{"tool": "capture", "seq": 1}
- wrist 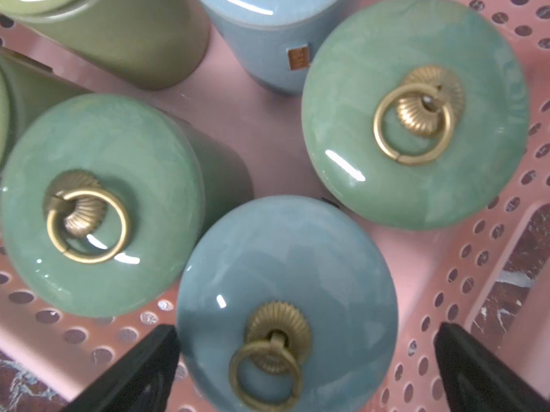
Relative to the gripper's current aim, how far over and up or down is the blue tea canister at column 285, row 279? Left: 0.7 cm, up: 2.1 cm
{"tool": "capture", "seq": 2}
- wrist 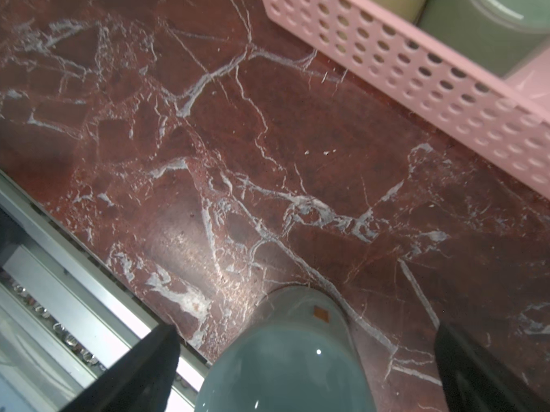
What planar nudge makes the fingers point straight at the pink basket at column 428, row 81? Right: 7.5 cm, up: 6.4 cm
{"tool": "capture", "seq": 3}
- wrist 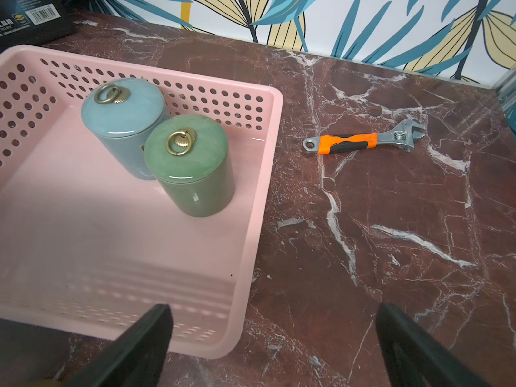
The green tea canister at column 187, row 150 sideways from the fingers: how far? Left: 8.0 cm
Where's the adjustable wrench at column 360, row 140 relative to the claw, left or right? Right
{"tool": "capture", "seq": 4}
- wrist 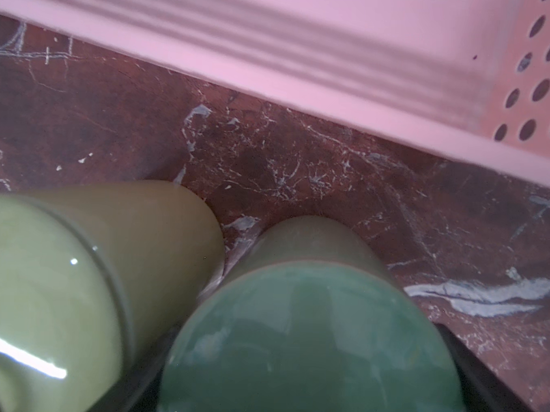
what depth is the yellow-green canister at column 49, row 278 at Roughly 6.9 cm
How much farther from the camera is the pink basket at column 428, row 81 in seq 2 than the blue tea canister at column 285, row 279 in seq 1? 8.0 cm
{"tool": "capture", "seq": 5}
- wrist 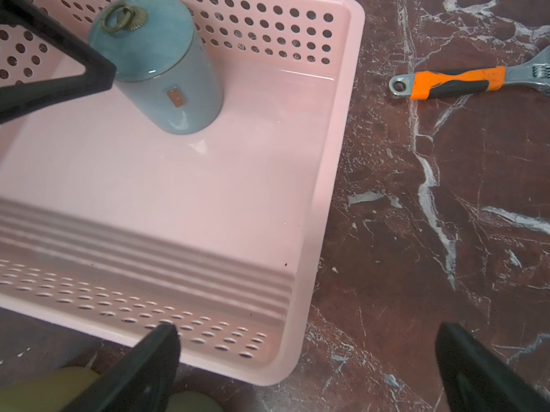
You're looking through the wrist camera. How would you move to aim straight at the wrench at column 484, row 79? Right: 17.8 cm, up: 5.1 cm
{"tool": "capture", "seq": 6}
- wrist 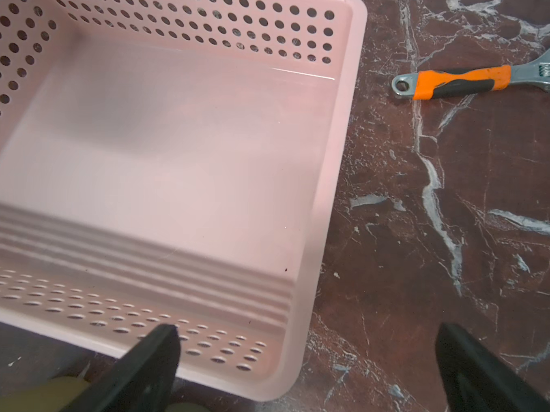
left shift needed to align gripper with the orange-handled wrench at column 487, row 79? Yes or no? No
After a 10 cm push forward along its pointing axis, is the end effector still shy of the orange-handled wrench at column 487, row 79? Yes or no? Yes
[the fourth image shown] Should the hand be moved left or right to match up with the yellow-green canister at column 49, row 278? Left
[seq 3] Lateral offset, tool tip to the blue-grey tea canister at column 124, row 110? Left: 15.2 cm
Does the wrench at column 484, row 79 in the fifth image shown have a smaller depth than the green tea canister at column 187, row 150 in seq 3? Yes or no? No
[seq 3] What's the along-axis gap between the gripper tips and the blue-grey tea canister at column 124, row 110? Roughly 16.4 cm
